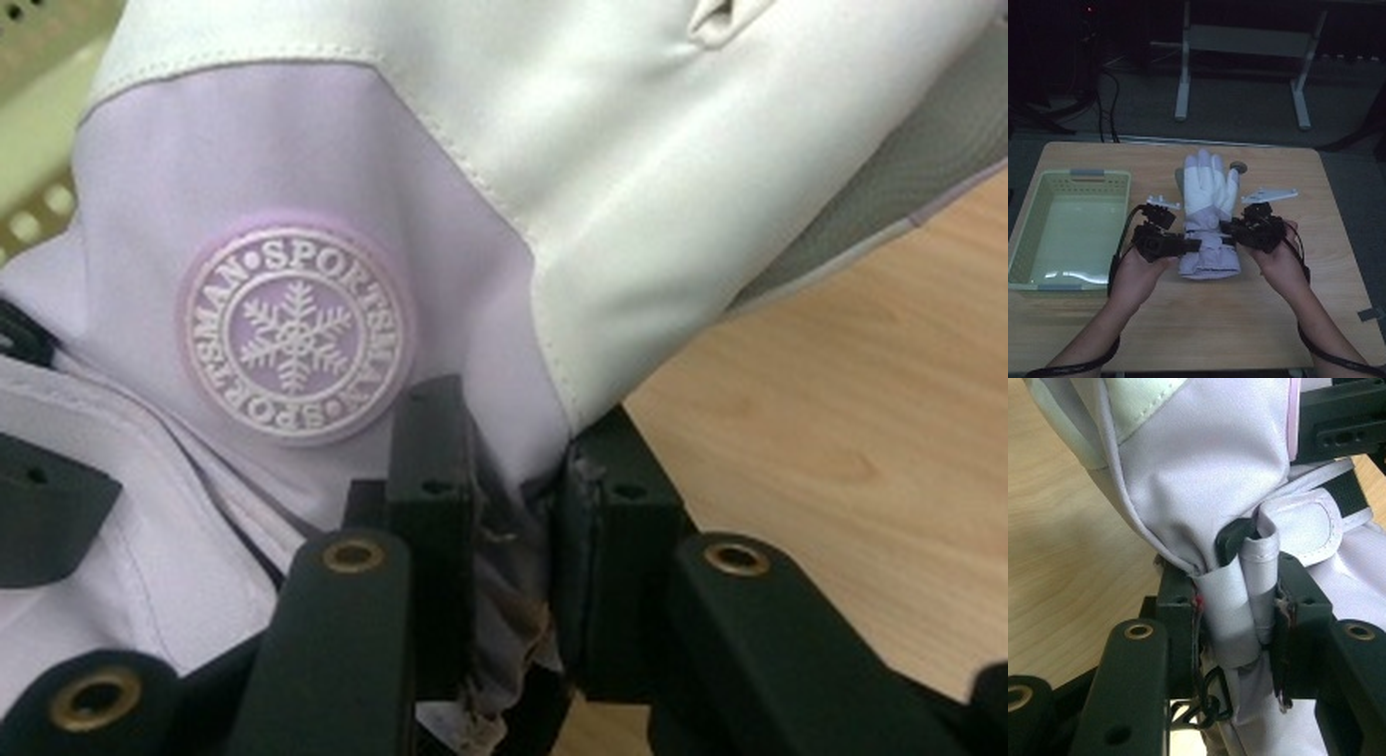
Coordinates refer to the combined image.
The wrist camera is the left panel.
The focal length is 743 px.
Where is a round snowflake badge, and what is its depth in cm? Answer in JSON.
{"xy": [294, 335], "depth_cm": 8.6}
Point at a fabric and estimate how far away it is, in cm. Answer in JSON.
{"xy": [509, 512], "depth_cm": 9.3}
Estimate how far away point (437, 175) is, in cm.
8.4
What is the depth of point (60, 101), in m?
0.41
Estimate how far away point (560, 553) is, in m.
0.09
